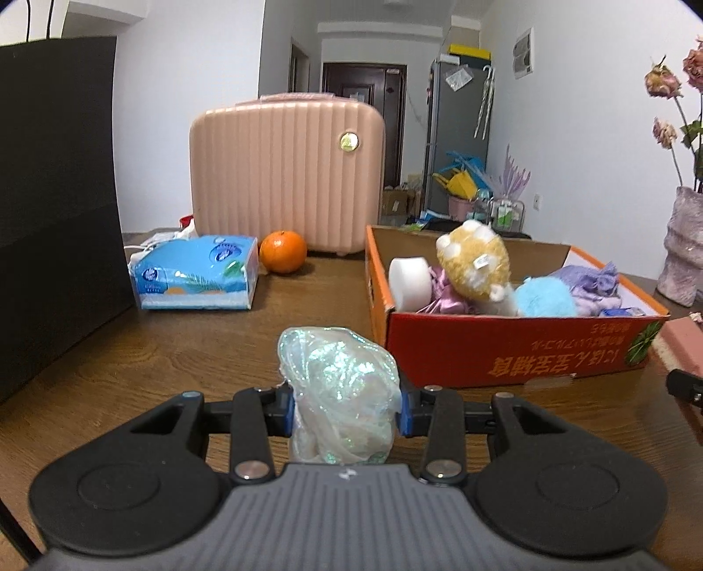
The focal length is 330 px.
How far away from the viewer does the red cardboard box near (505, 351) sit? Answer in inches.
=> The camera is 9 in from the red cardboard box near (505, 351).
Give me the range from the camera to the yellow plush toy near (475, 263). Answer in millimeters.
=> The depth is 237 mm.
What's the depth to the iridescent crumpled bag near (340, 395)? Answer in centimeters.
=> Approximately 11 cm.
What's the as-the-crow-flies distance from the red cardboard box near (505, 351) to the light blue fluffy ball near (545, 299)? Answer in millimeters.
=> My estimate is 113 mm.
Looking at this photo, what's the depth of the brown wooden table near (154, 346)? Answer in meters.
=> 0.28 m or so.
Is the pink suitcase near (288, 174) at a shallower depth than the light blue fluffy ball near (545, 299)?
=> No.
